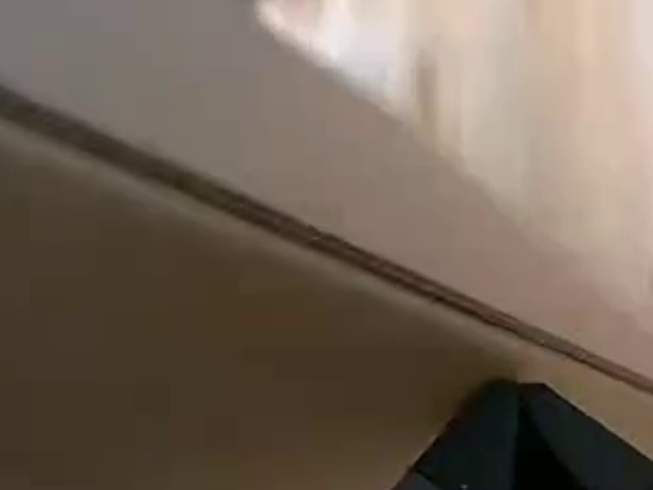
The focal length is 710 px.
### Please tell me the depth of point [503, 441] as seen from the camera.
0.078 meters

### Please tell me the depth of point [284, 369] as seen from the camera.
0.091 meters

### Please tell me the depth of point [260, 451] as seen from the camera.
0.096 meters

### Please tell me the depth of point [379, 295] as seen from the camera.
0.091 meters

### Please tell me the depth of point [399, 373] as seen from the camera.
0.097 meters

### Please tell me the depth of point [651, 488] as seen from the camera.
0.064 meters

